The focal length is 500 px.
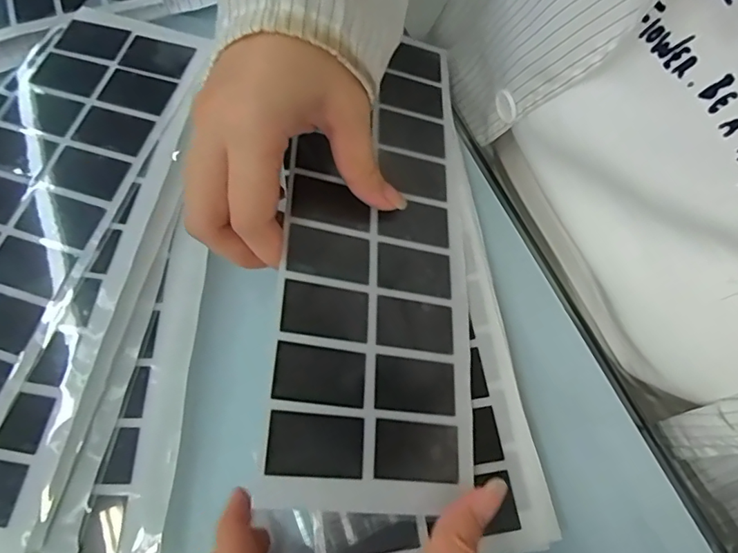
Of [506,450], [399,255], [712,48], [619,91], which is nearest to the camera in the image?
[712,48]

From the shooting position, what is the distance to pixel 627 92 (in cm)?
20.7

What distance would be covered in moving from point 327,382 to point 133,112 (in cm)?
19.4

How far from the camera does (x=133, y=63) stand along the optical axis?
0.300 meters

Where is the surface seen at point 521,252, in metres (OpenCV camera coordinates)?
(0.090, -0.014, 0.299)

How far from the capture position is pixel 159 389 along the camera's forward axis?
9.63 inches

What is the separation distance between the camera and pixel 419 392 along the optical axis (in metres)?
0.231

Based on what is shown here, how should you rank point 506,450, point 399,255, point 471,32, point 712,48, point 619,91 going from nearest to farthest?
1. point 712,48
2. point 619,91
3. point 506,450
4. point 399,255
5. point 471,32

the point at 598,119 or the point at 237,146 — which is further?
the point at 598,119

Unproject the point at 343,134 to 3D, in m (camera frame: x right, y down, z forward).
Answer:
(-0.012, -0.064, 0.226)

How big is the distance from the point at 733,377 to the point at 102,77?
35.5 centimetres

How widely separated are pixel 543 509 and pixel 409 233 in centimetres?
14.3

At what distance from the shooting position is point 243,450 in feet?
0.834

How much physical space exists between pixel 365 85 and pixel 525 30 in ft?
0.319

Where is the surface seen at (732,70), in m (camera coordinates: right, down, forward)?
(0.130, -0.074, 0.180)

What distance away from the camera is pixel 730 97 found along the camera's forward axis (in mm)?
182

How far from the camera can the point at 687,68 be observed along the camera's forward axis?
191 millimetres

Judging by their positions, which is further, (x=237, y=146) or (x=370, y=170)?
(x=370, y=170)

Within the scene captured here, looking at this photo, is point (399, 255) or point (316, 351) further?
point (399, 255)

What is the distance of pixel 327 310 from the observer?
229 mm

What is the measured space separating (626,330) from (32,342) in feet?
0.976

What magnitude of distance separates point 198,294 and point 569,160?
19.9 centimetres

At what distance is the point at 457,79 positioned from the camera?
0.321 meters
